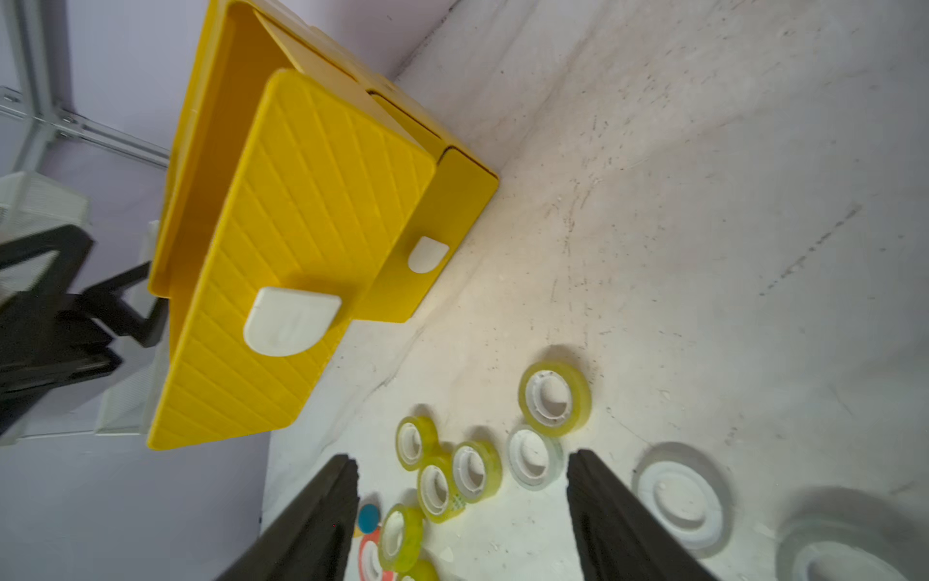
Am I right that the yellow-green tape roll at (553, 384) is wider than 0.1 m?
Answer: nope
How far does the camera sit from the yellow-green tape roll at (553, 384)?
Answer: Around 24.9 cm.
